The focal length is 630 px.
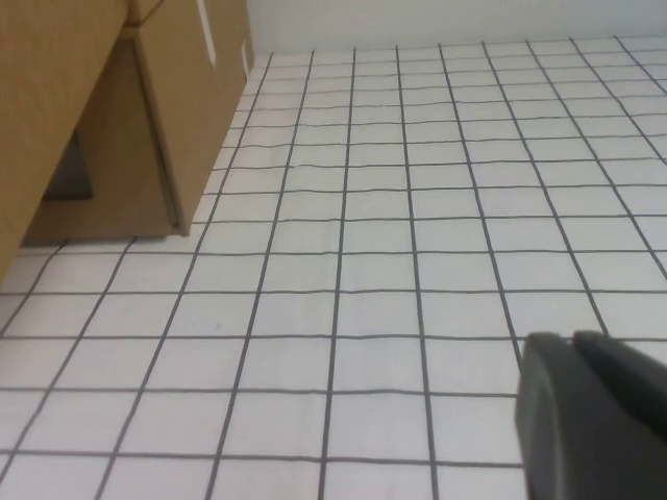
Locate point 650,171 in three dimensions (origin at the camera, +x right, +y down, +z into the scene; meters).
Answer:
(0.224, -0.059, 0.437)

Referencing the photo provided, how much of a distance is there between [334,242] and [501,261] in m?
0.10

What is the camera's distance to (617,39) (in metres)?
0.64

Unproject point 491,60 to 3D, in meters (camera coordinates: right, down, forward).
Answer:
(0.164, -0.194, 0.626)

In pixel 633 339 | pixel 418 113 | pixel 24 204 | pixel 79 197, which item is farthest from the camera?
pixel 418 113

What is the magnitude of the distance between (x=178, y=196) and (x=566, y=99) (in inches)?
13.35

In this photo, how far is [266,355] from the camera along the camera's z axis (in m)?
0.33

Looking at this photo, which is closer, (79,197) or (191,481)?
(191,481)

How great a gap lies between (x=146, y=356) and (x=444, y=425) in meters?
0.16

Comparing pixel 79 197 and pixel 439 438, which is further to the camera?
pixel 79 197

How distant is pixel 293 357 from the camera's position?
32.5cm

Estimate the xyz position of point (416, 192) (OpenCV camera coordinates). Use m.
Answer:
(0.064, -0.046, 0.444)

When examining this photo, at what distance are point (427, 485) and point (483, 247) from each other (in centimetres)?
17.0

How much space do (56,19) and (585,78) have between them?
0.46m

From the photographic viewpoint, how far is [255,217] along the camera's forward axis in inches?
17.23

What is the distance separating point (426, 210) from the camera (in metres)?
0.42

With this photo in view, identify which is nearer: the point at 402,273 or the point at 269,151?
the point at 402,273

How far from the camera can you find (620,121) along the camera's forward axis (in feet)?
1.64

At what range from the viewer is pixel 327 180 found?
0.47 m

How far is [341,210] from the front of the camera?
1.424 ft

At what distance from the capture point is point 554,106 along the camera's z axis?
53.0 cm

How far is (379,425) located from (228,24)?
16.69 inches

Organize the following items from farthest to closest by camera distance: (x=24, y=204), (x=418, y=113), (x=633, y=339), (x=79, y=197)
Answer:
(x=418, y=113) > (x=79, y=197) > (x=633, y=339) > (x=24, y=204)
